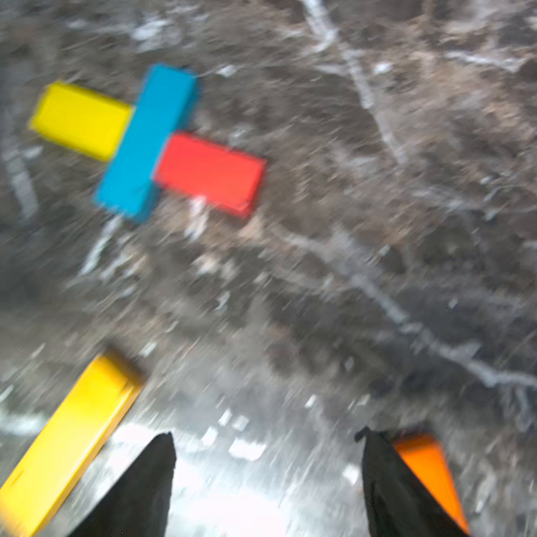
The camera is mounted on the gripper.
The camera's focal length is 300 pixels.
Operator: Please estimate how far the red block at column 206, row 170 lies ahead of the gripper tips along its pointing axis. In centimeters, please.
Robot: 12.2 centimeters
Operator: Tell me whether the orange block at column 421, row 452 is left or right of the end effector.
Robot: right
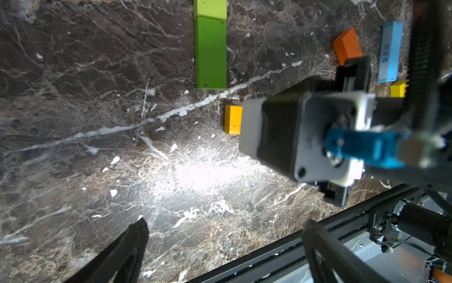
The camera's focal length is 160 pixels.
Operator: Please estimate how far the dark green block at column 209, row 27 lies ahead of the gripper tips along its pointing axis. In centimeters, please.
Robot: 11.9 centimeters
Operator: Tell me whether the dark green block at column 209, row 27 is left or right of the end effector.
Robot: left
